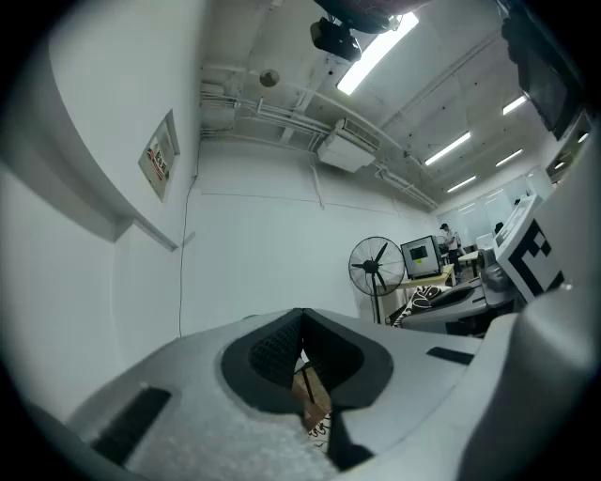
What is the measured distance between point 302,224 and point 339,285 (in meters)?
0.991

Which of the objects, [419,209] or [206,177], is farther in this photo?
[419,209]

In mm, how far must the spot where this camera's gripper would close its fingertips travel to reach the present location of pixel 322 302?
1787

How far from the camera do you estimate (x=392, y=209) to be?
3397 mm

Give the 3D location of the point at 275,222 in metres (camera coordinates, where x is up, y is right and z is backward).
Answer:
(0.225, -0.316, -1.774)

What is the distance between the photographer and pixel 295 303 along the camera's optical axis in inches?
61.22

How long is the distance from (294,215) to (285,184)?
524mm

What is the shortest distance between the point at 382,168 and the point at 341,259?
223.7 cm

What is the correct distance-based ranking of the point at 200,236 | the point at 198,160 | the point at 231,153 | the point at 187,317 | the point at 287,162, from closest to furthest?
1. the point at 187,317
2. the point at 200,236
3. the point at 198,160
4. the point at 231,153
5. the point at 287,162

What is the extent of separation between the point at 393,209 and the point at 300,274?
336.4 centimetres

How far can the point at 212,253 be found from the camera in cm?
133.7

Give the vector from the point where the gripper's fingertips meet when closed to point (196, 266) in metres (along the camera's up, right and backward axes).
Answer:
(-0.213, -1.048, -1.115)

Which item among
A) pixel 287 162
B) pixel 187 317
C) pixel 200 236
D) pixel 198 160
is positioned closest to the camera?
pixel 187 317

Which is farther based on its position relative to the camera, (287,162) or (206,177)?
(287,162)

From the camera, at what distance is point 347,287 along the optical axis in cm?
196.0

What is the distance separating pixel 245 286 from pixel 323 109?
293.6cm

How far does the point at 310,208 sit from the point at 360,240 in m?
1.072

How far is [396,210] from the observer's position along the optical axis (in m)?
3.518

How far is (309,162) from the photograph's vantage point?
2446 millimetres

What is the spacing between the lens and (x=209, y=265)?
1290 mm

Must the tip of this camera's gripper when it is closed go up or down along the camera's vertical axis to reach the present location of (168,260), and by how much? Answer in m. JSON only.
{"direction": "down", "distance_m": 0.126}

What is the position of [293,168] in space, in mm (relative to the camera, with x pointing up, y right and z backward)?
(1192, -117, -2219)

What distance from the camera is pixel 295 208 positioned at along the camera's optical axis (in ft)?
6.494

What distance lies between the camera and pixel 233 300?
128.8 centimetres

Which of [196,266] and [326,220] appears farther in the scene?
[326,220]

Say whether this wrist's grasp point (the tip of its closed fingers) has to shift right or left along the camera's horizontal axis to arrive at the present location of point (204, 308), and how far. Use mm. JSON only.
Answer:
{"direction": "left", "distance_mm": 937}

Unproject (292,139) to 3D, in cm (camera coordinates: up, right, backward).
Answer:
(187.0, -14.8, -231.3)
